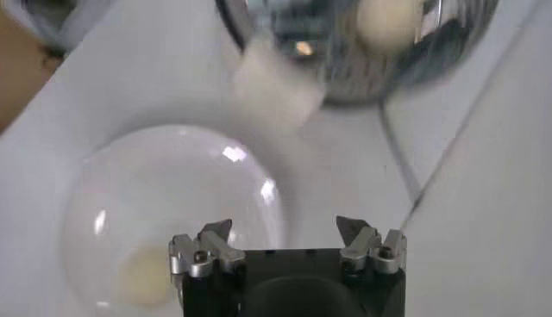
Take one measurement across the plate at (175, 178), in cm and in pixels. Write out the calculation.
Physical span ≈ 30.5 cm
Opposite edges: (68, 280), (253, 157)
Span in pixels = sqrt((253 - 68)^2 + (280 - 157)^2) = 222 px
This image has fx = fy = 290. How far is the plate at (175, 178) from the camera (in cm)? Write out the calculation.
Distance from the camera = focal length * physical span / span in pixels = 290 * 30.5 / 222 = 39.8 cm
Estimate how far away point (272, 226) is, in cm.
45.2
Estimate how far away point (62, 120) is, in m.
0.393
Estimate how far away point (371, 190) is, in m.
0.507
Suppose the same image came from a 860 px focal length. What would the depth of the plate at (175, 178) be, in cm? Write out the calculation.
Distance from the camera = focal length * physical span / span in pixels = 860 * 30.5 / 222 = 118.2 cm
